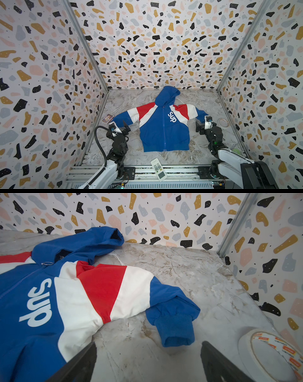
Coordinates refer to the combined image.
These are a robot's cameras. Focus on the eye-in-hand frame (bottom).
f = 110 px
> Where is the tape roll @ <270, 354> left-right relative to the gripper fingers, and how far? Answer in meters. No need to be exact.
right by 0.21
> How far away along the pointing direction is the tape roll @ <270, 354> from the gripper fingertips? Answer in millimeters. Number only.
52
